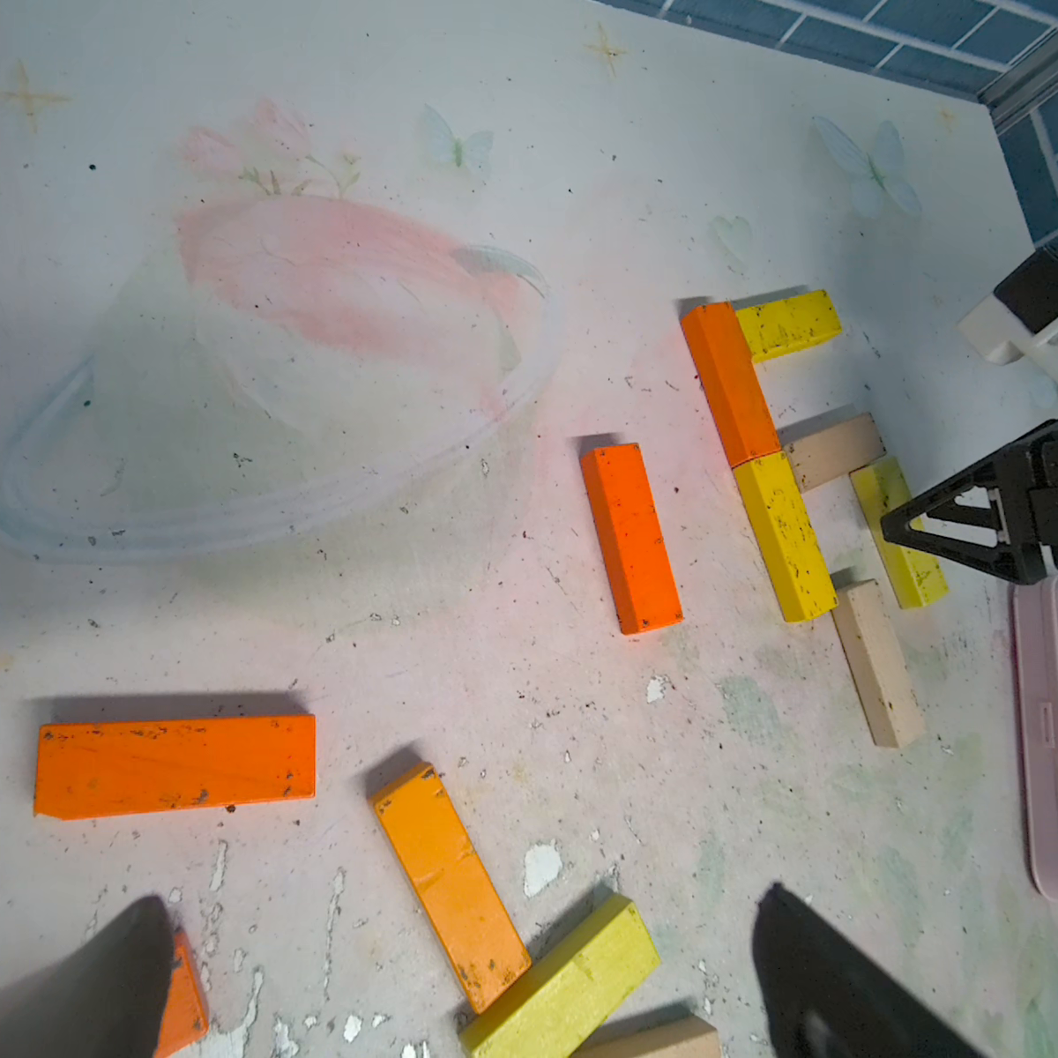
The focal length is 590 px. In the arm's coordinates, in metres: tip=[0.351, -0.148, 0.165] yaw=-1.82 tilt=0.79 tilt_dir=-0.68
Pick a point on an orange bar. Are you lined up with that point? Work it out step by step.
Orange bar: pixel (113, 769)
Where the gripper would land if lowered straight down: (318, 795)
Offset right in the picture ≈ -0.069 m
Offset up in the picture ≈ 0.010 m
Picture right, in the arm's axes = (cos(yaw), sin(yaw)) = (cos(-1.82), sin(-1.82)) = (-0.247, -0.969)
Picture up, in the arm's axes = (-sin(yaw), cos(yaw)) = (0.969, -0.247)
Move = offset right · picture right + offset up · picture up = -0.069 · (-0.247, -0.969) + 0.010 · (0.969, -0.247) = (0.027, 0.064) m
Goal = tip + move = (0.351, -0.148) + (0.027, 0.064) = (0.378, -0.084) m
Distance to move = √(0.027² + 0.064²) = 0.069 m
Lined up (within 0.02 m)? 0.069 ≥ 0.02, so no
